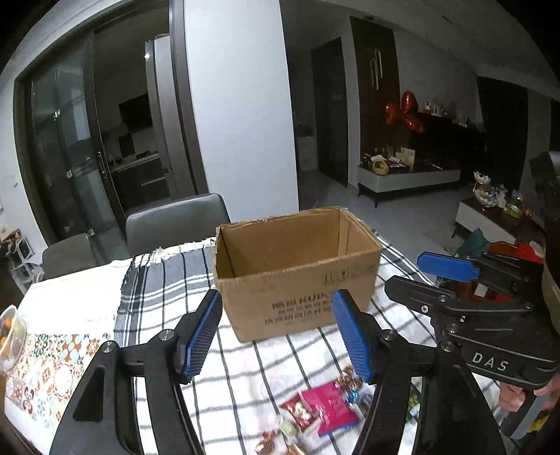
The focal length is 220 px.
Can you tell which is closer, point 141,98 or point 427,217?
point 427,217

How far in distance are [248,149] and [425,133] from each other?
8.152 ft

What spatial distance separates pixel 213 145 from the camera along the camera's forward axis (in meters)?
1.17

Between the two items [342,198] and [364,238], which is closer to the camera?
[364,238]

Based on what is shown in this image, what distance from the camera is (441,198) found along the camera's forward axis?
233.7 cm

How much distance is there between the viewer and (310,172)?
11.461ft

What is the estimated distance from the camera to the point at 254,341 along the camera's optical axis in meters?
0.34

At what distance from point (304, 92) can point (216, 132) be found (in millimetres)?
2606

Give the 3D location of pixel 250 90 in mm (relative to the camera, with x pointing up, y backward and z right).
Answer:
(867, -1046, -160)

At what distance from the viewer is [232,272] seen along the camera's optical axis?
0.41m

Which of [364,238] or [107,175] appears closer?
[364,238]

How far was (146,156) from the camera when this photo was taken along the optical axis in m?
2.68

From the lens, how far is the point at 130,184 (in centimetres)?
273.6

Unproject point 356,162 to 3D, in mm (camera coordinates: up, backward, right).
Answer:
(929, -2423, 970)

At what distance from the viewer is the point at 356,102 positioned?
2.00 meters

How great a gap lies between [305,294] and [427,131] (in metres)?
3.09

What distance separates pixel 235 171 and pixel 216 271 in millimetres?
1144

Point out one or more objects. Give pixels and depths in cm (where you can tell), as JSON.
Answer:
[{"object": "pink packet", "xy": [329, 406], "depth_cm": 21.1}, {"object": "bowl", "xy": [11, 336]}, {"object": "checked cloth", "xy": [168, 280], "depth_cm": 48.4}, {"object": "patterned mat", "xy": [46, 368]}]
